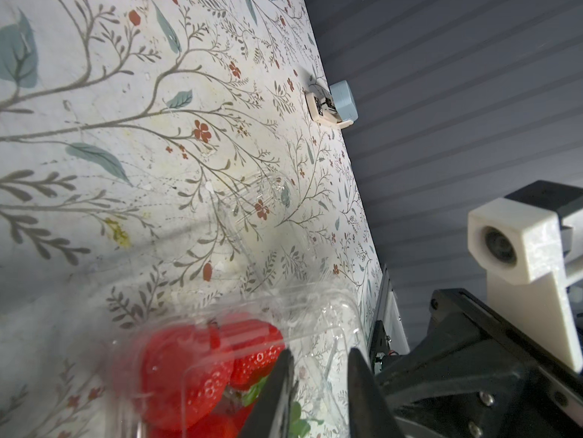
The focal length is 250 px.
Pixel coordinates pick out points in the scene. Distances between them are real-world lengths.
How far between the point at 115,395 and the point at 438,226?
61.9cm

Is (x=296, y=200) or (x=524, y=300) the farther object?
(x=296, y=200)

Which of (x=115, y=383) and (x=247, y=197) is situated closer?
(x=115, y=383)

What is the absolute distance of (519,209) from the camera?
0.334 feet

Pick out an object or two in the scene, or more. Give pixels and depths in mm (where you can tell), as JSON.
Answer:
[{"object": "packed strawberries", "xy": [207, 368], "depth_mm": 110}, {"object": "filled container", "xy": [320, 315]}]

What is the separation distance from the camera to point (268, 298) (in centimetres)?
21.1

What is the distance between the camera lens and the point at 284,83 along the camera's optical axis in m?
0.336

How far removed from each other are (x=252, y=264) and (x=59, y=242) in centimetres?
11.5

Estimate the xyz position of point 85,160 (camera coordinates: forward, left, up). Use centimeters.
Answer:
(12.5, 9.2, 2.5)

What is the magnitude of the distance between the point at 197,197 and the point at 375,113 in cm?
51.9

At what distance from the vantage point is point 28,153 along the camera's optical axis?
11.0 cm

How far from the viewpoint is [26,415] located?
9.5 centimetres

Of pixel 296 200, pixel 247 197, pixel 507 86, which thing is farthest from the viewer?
pixel 507 86

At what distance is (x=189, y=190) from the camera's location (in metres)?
0.170

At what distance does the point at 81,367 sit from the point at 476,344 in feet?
0.597

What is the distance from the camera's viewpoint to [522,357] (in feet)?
0.383

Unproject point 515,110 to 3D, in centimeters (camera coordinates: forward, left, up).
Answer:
(45.1, -44.2, 20.1)

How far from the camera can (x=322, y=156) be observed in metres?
0.401
